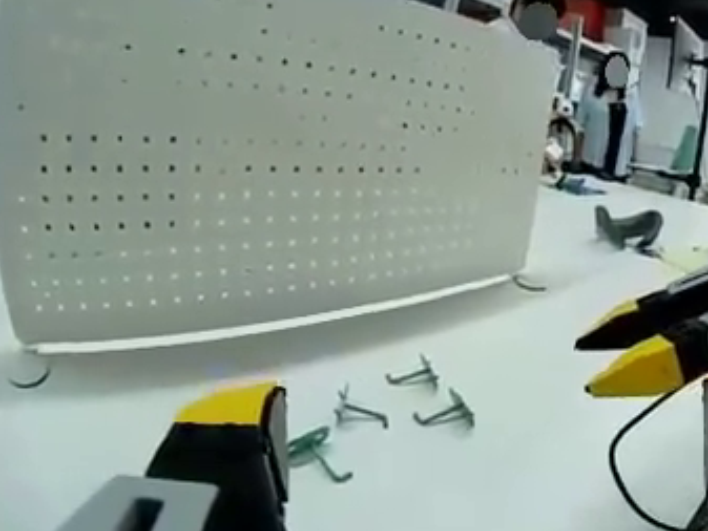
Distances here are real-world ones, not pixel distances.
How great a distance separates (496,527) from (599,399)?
201 mm

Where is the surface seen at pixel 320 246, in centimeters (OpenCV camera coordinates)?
(-3.7, -2.0, 49.4)

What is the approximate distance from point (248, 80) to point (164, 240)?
170 millimetres

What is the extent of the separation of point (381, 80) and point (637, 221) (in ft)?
2.523

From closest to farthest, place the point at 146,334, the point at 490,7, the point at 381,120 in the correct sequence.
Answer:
the point at 146,334, the point at 381,120, the point at 490,7

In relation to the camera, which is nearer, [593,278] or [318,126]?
[318,126]

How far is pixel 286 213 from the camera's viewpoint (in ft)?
1.509

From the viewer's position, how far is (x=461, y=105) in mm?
514

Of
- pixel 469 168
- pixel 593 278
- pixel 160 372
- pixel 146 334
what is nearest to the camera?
pixel 160 372

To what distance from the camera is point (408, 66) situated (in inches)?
18.04

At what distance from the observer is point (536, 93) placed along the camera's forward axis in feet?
1.867

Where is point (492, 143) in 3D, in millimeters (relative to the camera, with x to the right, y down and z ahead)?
(186, -164, 564)

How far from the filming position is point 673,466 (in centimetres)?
27.8

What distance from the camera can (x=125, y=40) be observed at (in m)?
0.318

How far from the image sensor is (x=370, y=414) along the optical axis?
0.374 meters

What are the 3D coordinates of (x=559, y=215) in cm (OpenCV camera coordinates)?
(57.2, -13.3, 114.2)

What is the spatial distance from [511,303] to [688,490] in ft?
1.241

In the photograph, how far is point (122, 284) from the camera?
399mm

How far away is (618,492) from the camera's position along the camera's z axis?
0.880 ft

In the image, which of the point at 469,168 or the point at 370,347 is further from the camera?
the point at 469,168

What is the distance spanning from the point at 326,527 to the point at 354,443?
9.0cm

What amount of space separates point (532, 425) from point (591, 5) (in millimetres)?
5132
